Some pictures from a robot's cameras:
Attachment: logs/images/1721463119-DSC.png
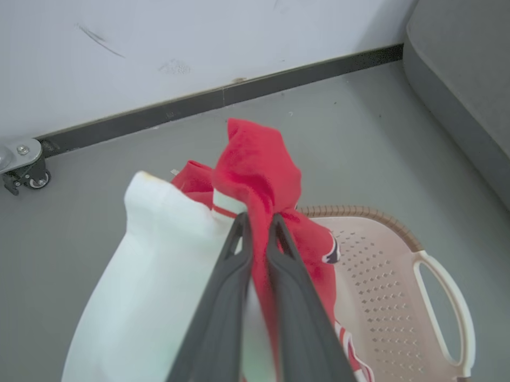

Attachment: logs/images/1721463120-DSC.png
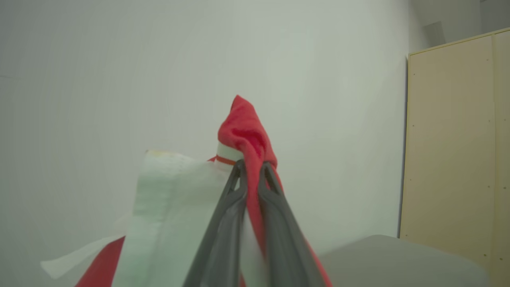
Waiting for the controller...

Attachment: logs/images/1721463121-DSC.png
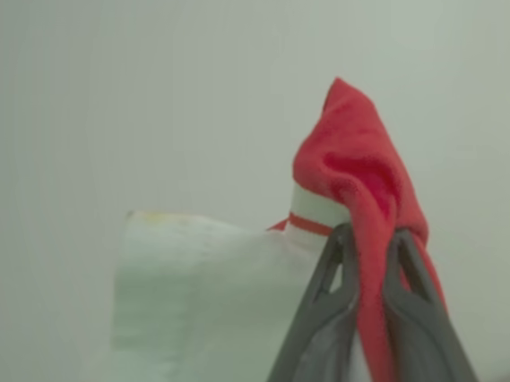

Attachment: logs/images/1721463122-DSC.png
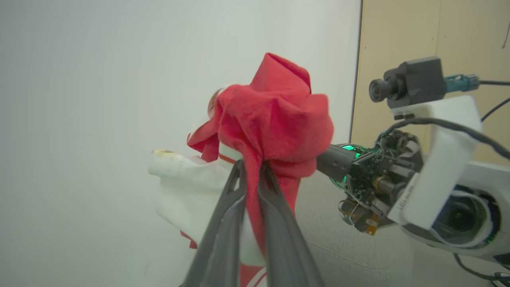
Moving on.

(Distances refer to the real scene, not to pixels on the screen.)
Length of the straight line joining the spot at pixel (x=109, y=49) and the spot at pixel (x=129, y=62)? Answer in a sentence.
The Euclidean distance from the spot at pixel (x=109, y=49) to the spot at pixel (x=129, y=62) measures 5 cm.

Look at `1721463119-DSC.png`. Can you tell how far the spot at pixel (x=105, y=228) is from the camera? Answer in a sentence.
The camera is separated from the spot at pixel (x=105, y=228) by 42 cm.

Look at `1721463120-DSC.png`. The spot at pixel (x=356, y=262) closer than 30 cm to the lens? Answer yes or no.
No.

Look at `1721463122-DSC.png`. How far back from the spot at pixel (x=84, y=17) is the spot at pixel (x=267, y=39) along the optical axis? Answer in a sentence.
With the spot at pixel (x=84, y=17) set to zero depth, the spot at pixel (x=267, y=39) sits at 42 cm.

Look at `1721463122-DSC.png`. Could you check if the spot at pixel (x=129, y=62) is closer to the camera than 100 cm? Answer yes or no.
Yes.

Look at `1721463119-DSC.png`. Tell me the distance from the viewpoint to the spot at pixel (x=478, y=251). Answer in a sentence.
The picture puts the spot at pixel (x=478, y=251) at a depth of 42 cm.

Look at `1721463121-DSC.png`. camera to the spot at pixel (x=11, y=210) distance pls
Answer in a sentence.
The depth of the spot at pixel (x=11, y=210) is 50 cm.

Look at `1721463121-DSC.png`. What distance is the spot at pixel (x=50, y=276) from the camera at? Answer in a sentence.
The spot at pixel (x=50, y=276) has a depth from the camera of 52 cm.

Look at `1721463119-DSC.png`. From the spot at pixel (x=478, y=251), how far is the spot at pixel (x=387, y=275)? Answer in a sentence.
The distance separating the spot at pixel (x=478, y=251) and the spot at pixel (x=387, y=275) is roughly 24 cm.

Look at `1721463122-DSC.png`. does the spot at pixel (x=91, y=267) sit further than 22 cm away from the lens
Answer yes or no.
Yes.

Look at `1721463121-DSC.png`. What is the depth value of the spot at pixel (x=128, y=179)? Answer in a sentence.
In camera coordinates, the spot at pixel (x=128, y=179) has a depth of 55 cm.

